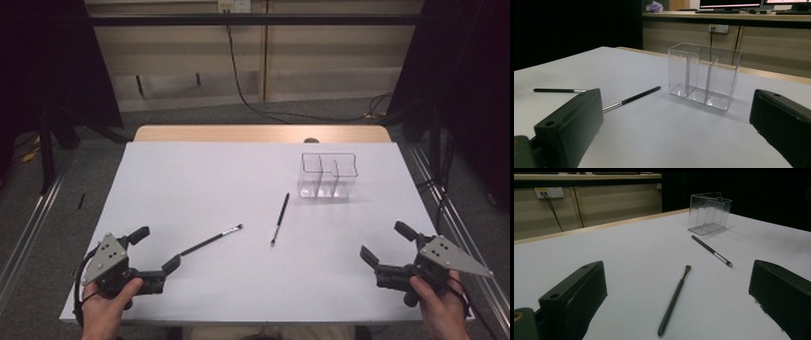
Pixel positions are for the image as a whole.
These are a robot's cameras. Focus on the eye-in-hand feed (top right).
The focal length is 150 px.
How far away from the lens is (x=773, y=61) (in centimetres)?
128.8

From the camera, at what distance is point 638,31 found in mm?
1481

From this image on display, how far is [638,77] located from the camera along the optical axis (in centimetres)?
41.7

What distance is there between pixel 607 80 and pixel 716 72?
27.8 cm

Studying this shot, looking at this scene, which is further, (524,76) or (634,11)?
(634,11)

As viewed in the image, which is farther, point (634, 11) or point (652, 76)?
point (634, 11)

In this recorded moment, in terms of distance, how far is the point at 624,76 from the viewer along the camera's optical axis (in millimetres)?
428

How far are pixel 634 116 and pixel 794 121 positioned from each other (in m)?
0.24

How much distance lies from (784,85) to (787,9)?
163.8cm

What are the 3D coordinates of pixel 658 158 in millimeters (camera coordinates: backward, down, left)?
(-200, 99, 5)

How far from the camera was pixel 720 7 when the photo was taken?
163.1 centimetres

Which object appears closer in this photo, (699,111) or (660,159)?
(660,159)

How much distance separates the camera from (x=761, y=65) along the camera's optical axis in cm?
135.5

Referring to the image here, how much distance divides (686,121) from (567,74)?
379mm

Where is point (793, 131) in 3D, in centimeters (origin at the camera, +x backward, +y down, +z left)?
(-6.1, 1.9, -5.3)

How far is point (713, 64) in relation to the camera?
0.26m

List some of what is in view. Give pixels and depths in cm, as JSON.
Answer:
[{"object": "organizer", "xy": [704, 74], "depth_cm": 27.2}]

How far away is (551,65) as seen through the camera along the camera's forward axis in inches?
20.00
